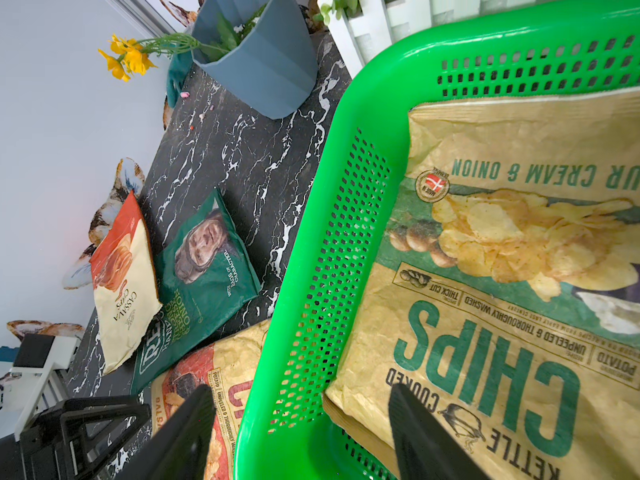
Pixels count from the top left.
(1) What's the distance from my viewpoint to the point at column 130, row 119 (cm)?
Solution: 56.8
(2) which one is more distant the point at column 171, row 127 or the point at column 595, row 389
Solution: point at column 171, row 127
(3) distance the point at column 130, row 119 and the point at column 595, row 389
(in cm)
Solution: 78.2
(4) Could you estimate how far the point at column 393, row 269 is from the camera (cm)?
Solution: 25.2
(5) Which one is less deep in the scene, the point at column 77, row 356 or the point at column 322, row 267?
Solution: point at column 322, row 267
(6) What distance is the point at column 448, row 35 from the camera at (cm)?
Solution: 20.5
